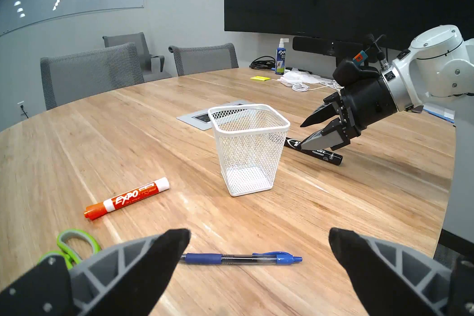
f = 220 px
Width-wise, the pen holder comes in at 9 cm.
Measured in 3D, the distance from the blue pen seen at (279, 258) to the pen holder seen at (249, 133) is 15 cm.
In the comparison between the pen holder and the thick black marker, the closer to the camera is the pen holder.
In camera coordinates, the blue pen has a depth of 23 cm.
